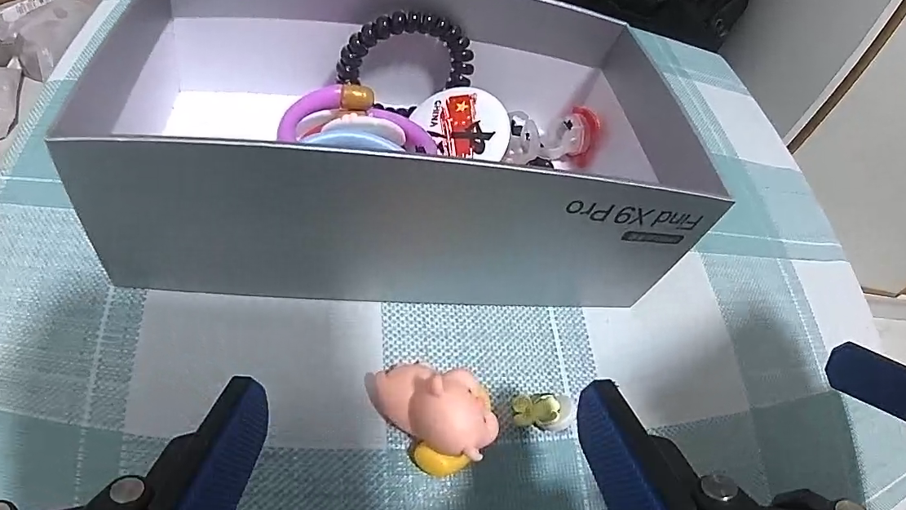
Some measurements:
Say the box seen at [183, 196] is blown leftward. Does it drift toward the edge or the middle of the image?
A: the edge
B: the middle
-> A
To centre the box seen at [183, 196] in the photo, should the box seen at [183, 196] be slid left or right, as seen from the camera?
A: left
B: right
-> B
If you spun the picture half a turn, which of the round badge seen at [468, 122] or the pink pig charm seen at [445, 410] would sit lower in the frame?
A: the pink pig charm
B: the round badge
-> B
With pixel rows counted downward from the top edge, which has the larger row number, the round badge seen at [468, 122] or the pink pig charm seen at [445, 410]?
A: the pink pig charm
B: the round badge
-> A
